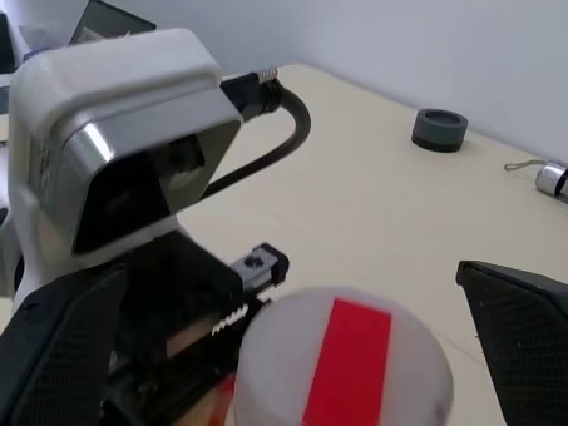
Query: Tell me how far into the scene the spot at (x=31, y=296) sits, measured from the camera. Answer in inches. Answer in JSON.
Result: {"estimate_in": 3.0}
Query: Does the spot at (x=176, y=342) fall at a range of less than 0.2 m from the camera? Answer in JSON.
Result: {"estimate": true}
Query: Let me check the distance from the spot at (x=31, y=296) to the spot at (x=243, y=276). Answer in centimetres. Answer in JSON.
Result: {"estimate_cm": 9.3}
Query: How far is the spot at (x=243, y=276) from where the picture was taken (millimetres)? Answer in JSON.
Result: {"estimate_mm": 164}
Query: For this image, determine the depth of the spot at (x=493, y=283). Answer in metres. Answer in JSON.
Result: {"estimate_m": 0.094}
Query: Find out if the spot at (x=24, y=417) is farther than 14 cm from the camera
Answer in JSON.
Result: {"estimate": false}
